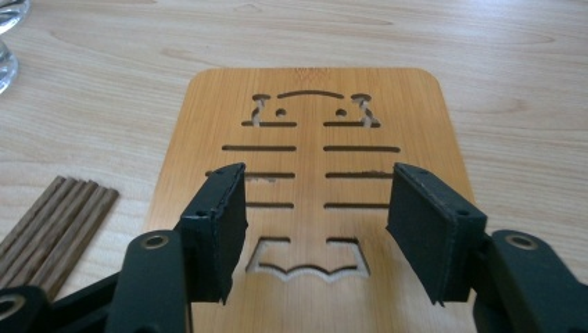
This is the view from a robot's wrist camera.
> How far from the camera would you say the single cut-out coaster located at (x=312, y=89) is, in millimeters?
168 millimeters
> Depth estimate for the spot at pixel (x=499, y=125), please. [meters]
0.153 meters
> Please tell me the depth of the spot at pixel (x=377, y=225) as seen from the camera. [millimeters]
118 millimeters
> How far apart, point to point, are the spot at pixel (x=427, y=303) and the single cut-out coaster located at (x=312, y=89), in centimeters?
11.6 centimeters
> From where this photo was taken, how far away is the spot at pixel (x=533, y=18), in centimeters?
19.9 centimeters
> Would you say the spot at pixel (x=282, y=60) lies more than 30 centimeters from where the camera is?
No
